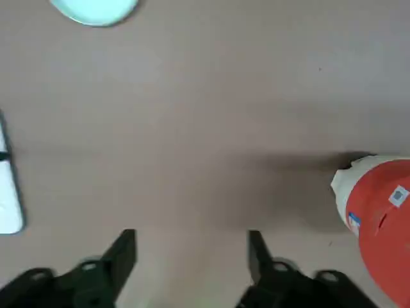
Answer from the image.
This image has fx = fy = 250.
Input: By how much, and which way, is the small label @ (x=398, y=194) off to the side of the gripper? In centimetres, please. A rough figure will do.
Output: right 29
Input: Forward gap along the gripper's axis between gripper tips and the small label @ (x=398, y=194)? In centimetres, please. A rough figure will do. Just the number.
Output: 21
